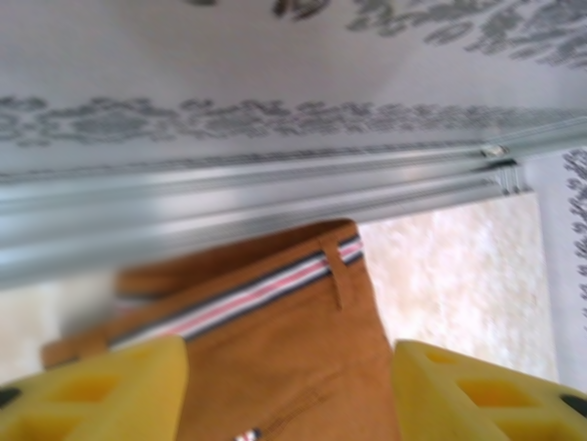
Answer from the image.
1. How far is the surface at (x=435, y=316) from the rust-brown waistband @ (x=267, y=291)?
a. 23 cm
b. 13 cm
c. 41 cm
a.
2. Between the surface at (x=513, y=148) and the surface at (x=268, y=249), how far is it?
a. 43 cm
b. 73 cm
a.
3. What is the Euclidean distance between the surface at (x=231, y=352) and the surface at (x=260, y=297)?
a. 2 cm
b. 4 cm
b.
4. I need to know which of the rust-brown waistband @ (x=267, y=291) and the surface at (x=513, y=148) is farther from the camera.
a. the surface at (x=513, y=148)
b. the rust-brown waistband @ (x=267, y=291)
a.
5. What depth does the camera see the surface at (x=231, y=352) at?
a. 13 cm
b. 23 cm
b.
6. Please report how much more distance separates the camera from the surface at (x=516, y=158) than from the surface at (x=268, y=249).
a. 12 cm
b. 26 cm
b.
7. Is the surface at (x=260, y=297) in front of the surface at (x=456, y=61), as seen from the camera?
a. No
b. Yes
a.
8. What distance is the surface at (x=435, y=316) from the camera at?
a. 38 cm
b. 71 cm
a.
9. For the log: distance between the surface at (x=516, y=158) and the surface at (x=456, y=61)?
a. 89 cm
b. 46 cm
b.
